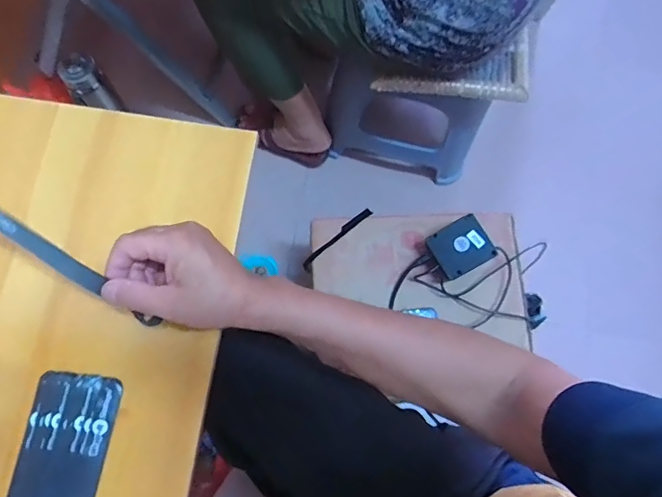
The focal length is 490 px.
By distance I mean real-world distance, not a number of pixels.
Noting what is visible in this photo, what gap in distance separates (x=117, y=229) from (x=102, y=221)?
0.060ft

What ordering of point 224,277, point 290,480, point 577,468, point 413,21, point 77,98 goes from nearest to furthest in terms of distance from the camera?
point 577,468 → point 224,277 → point 290,480 → point 413,21 → point 77,98

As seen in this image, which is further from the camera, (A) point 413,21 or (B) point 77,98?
(B) point 77,98

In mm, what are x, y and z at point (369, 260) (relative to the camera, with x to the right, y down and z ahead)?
(58, 18, 760)

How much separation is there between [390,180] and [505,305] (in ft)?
1.362

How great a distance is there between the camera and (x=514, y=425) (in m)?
0.374

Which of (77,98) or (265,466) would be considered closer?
(265,466)

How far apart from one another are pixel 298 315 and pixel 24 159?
0.337 metres

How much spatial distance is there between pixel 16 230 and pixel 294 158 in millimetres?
693

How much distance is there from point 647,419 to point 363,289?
0.470m

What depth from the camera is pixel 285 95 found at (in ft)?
2.888

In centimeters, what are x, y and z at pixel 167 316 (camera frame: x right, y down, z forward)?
(-13.0, 5.4, 37.9)

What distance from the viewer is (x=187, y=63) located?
873 mm

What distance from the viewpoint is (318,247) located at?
0.750 m

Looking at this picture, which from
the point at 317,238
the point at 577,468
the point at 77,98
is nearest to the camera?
the point at 577,468

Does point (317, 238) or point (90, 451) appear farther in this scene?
point (317, 238)

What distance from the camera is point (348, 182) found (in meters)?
1.052

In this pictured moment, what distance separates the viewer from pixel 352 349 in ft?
1.322

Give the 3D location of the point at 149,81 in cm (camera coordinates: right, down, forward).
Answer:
(-35.7, -32.8, 94.5)

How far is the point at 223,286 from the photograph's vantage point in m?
0.384

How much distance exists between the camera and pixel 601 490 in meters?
0.302

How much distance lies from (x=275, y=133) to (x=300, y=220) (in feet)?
0.602

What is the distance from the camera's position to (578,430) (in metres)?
0.321
